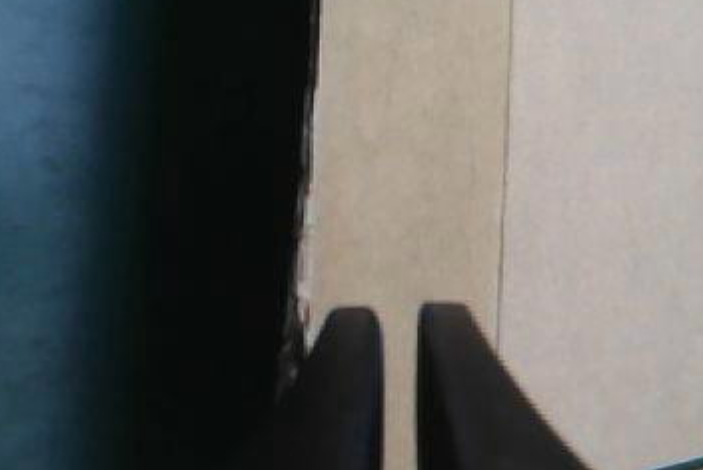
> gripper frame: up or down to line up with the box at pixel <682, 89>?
Down.
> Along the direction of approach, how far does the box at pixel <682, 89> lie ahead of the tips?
17.9 cm.
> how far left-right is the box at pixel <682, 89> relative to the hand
Right by 8.6 cm.
